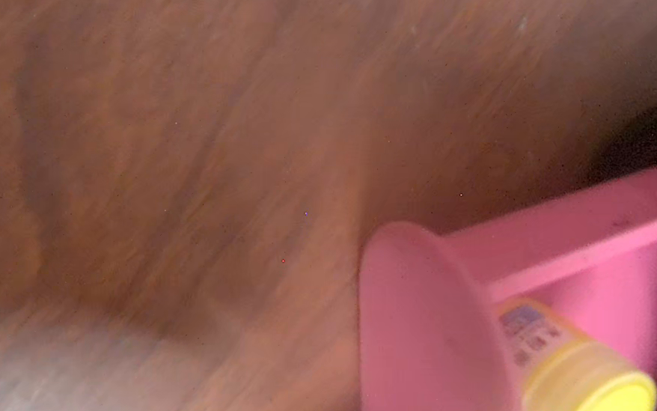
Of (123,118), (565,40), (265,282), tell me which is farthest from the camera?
(565,40)

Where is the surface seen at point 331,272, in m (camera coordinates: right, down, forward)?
(0.000, 0.015, 0.122)

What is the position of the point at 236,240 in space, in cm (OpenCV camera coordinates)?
(-2.0, 0.7, 10.4)

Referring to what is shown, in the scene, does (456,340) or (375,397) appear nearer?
(456,340)

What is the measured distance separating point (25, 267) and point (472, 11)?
10.6 centimetres

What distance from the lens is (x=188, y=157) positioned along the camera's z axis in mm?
92

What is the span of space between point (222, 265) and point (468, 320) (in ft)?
0.159

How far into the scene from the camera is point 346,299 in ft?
0.419

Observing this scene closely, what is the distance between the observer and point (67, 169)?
80 mm

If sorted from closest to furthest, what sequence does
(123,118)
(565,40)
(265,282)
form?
(123,118), (265,282), (565,40)

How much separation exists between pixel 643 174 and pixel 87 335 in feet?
0.429

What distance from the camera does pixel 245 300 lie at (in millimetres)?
110

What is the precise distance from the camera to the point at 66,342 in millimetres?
90

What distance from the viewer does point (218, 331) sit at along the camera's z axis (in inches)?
4.30

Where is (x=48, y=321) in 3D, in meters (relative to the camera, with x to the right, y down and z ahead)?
(-0.052, 0.020, 0.087)

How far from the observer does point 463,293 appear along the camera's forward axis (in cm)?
9.2

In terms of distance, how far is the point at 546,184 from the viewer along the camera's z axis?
6.23 inches

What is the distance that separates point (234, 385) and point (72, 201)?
0.058 meters

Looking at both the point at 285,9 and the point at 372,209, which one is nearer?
the point at 285,9

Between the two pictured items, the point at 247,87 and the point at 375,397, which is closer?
the point at 247,87

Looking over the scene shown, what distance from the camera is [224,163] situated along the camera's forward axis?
0.097m

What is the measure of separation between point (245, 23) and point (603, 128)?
123mm

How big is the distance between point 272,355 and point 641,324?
0.404 ft
